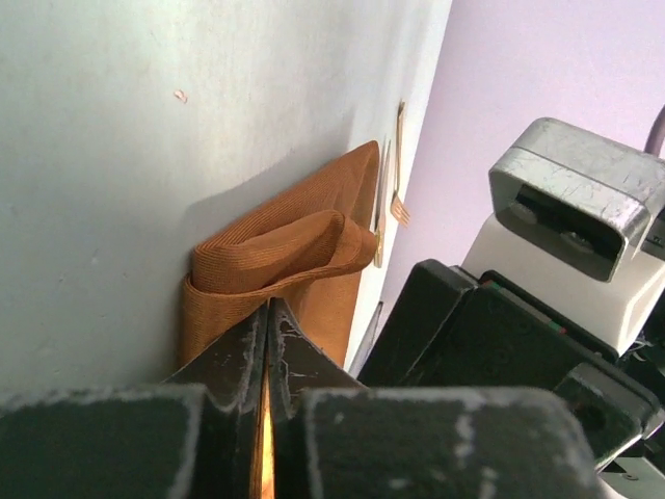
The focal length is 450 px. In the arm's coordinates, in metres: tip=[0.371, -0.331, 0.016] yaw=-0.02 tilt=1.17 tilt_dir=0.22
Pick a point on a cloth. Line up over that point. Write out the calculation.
Cloth: at (290, 254)
Where the gripper would land: (247, 298)
Gap right in the image: about 0.001 m
Gap up in the image: about 0.023 m
Image right, in the arm's axes = (cos(yaw), sin(yaw)) = (cos(-0.02), sin(-0.02)) = (1.000, -0.020)
Image up, in the arm's axes = (-sin(yaw), cos(yaw)) = (0.020, 1.000)
Move = gap right * image right + gap up * image up = 0.001 * (1.000, -0.020) + 0.023 * (0.020, 1.000) = (0.001, 0.023) m
Target = tip + move = (0.371, -0.331) + (0.001, 0.023) = (0.372, -0.308) m
Distance to move = sqrt(0.001^2 + 0.023^2) = 0.023 m
Lined up before the move (within 0.02 m)? 0.023 >= 0.02, so no
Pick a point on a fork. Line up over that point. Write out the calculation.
Fork: at (400, 218)
Where the gripper would land: (247, 298)
Gap right in the image: about 0.380 m
Gap up in the image: about -0.196 m, ignoring height (the point only appears above the landing spot because of the viewpoint)
Image right, in the arm's axes = (cos(yaw), sin(yaw)) = (cos(-0.02), sin(-0.02)) = (1.000, -0.020)
Image up, in the arm's axes = (-sin(yaw), cos(yaw)) = (0.020, 1.000)
Move = gap right * image right + gap up * image up = 0.380 * (1.000, -0.020) + (-0.196) * (0.020, 1.000) = (0.376, -0.204) m
Target = tip + move = (0.371, -0.331) + (0.376, -0.204) = (0.747, -0.535) m
Distance to move = sqrt(0.376^2 + (-0.204)^2) = 0.428 m
Lined up before the move (within 0.02 m)? 0.428 >= 0.02, so no
